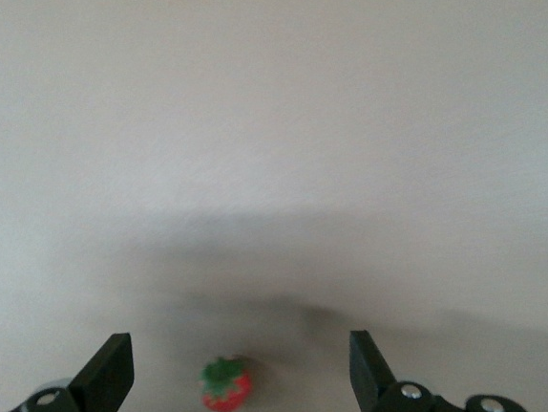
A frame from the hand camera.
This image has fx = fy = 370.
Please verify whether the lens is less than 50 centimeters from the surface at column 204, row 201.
Yes.

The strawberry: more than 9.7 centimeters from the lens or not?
Yes.

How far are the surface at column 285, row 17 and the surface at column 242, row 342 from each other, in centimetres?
The segment joining the surface at column 285, row 17 and the surface at column 242, row 342 has a length of 21.0 centimeters.

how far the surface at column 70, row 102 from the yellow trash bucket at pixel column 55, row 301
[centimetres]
I can't find the yellow trash bucket in this picture.

